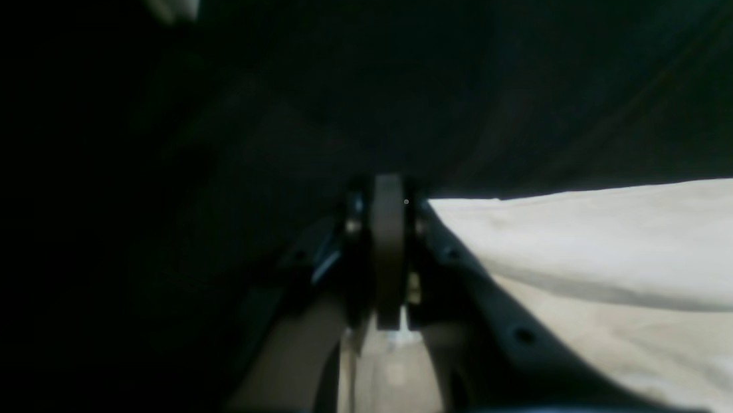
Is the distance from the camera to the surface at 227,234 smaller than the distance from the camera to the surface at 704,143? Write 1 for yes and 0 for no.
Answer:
1
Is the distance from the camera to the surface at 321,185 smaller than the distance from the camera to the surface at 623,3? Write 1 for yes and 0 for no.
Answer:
1
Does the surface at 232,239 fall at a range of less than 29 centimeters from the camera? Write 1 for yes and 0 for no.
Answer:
1
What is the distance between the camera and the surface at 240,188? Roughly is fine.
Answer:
Measured from the camera, the surface at 240,188 is 19 centimeters away.
